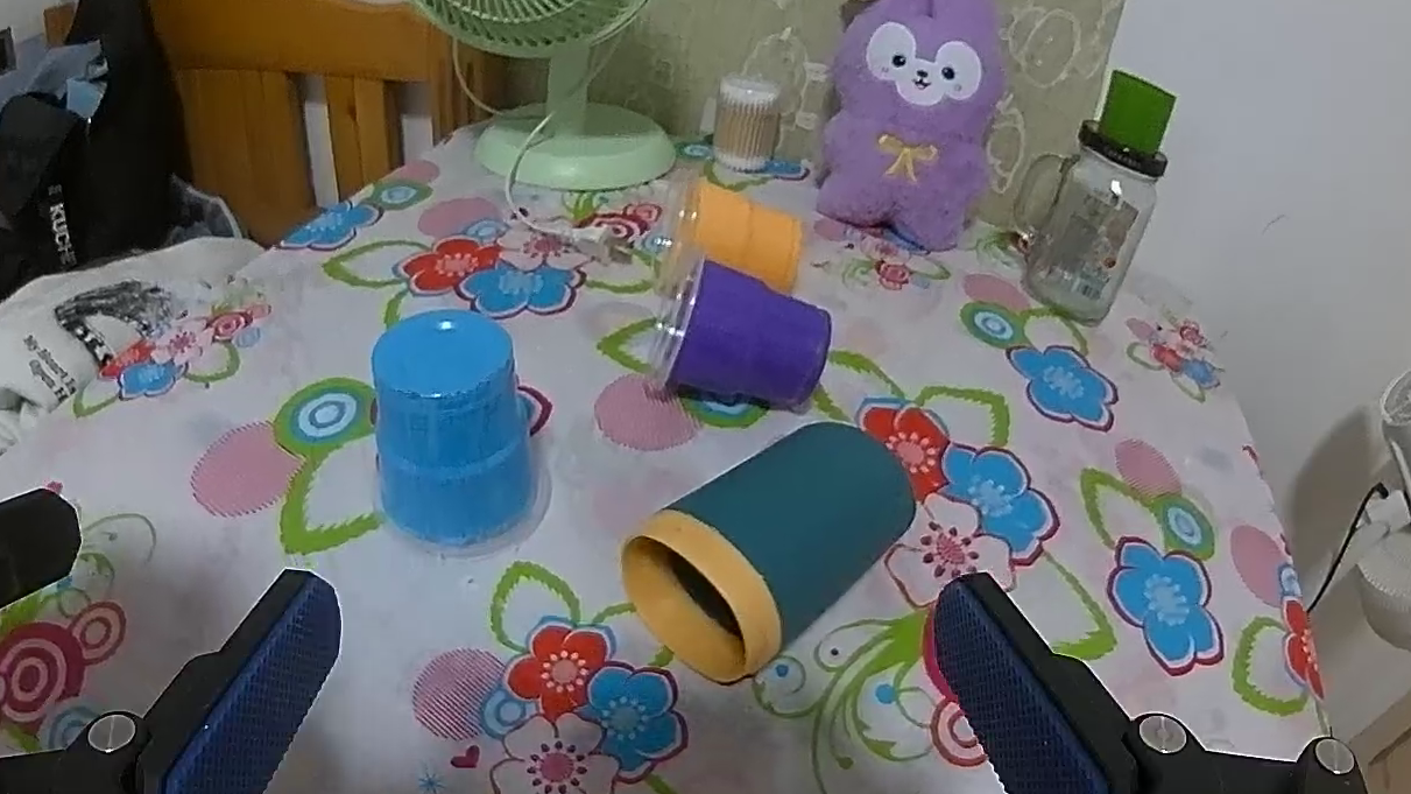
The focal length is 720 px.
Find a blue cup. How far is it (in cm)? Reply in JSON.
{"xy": [449, 420], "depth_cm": 24.4}
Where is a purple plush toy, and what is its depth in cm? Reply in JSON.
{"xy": [916, 109], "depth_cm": 48.2}
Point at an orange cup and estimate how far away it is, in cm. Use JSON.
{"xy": [739, 233], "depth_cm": 40.4}
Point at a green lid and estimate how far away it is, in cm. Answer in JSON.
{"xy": [1138, 111], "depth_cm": 38.0}
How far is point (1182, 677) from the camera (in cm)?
23.8
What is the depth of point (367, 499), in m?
0.30
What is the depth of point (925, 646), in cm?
25.8
